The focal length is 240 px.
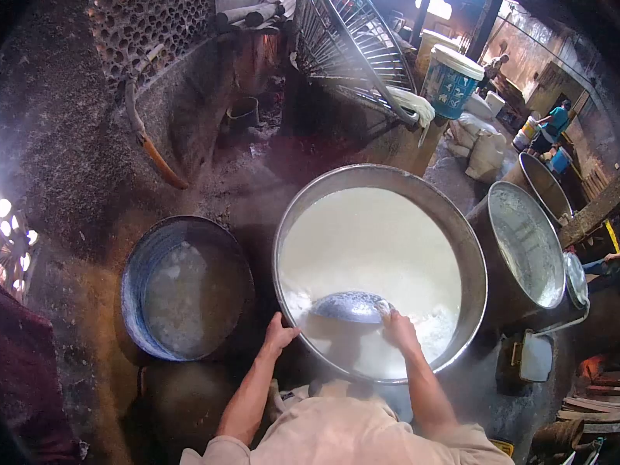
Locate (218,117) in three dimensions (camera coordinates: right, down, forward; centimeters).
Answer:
(-75.6, -94.0, 169.7)

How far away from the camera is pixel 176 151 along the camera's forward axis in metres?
1.25

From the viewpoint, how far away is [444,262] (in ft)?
2.75

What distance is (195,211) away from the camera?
1.55 m

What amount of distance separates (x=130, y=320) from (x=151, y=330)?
0.434 ft

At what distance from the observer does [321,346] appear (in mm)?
650

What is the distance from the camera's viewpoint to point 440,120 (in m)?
1.11

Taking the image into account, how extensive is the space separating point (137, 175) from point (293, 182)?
1.07m

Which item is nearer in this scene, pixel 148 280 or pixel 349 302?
pixel 349 302

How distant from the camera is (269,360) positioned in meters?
0.46

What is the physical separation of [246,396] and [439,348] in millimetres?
643

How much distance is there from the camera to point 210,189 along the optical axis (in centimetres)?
164.6

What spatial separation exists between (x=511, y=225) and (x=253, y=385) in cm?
175.6

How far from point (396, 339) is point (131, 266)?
1.03 m

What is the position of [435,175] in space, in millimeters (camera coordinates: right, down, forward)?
(1214, -560, 2051)

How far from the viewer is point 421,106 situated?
3.191 ft

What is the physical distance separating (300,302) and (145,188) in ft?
3.13

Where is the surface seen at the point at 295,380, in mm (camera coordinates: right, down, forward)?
(-45, 410, 573)

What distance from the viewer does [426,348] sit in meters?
0.66
